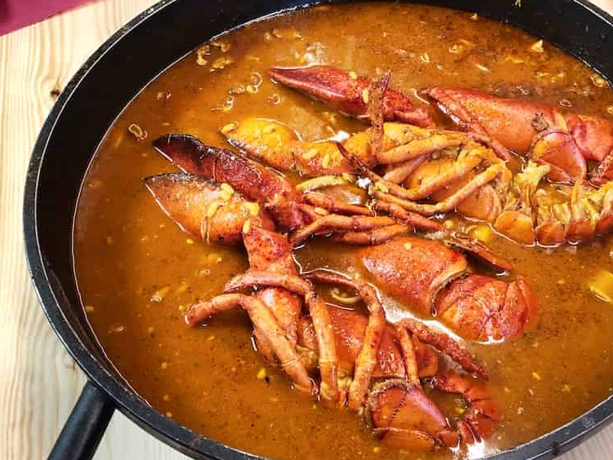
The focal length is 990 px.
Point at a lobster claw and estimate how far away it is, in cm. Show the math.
Location: (450, 289)
Opposite edges: (362, 250), (532, 323)
Size in pixels = √((532 - 362)² + (323 - 250)²) = 185 px
Actual size ≈ 9.4 cm
Distance from the camera = focal length · actual size / size in pixels = 990 · 9.4 / 185 = 50.3 cm
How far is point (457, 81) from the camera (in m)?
0.603
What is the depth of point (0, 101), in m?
0.627
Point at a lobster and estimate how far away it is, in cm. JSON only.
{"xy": [487, 165], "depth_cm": 54.1}
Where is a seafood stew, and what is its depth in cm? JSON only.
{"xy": [377, 244], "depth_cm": 52.1}
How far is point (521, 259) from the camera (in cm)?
52.6
